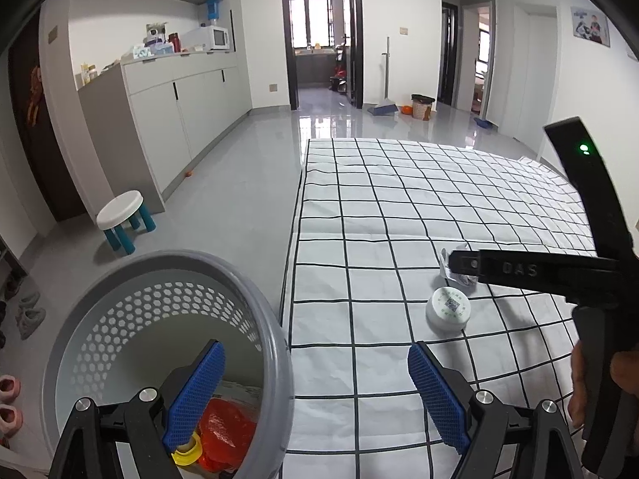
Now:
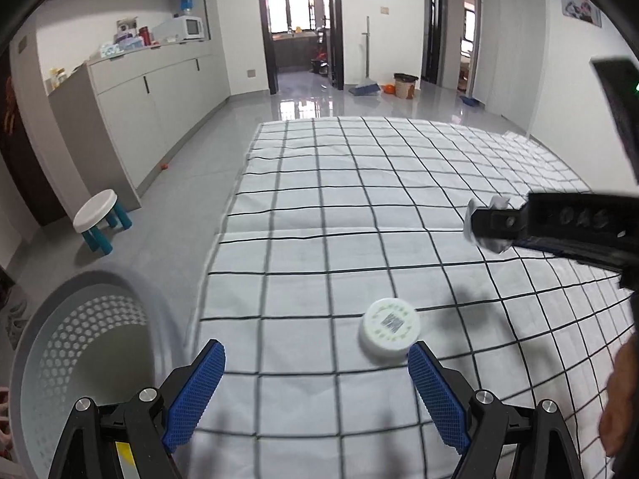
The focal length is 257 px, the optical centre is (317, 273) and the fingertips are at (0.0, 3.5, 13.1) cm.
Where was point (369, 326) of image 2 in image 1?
[436, 307]
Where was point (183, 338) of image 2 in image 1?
[278, 317]
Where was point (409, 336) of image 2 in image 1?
[463, 314]
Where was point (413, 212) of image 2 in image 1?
[454, 226]
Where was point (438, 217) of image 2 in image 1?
[473, 231]
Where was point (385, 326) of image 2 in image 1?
[448, 306]
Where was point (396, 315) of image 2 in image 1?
[454, 299]
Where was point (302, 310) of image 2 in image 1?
[382, 296]
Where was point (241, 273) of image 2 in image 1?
[326, 265]
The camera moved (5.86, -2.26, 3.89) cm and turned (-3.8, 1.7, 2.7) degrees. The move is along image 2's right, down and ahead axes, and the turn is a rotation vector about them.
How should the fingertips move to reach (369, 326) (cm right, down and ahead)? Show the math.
Same point in image 1: (436, 307)
Lens distortion: too large to triangulate
Depth by eye ≈ 15.3 cm
Right of the camera = (x - centre x) × depth / focal length = (369 - 317) × 15.3 / 257 = 3.1 cm
Down from the camera = (y - centre y) × depth / focal length = (326 - 273) × 15.3 / 257 = 3.2 cm
From the fingertips = (right, down, depth) - fingertips = (3.1, 3.2, 15.3) - (0.0, 3.5, 13.1) = (3.1, -0.3, 2.2) cm
Between the fingers? no
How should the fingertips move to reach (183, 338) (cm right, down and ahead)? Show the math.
Same point in image 1: (278, 317)
Lens distortion: too large to triangulate
Depth by eye ≈ 15.8 cm
Right of the camera ≈ -9.4 cm
Down from the camera ≈ 4.5 cm
From the fingertips = (right, down, depth) - fingertips = (-9.4, 4.5, 15.8) - (0.0, 3.5, 13.1) = (-9.4, 1.0, 2.7) cm
Between the fingers? no
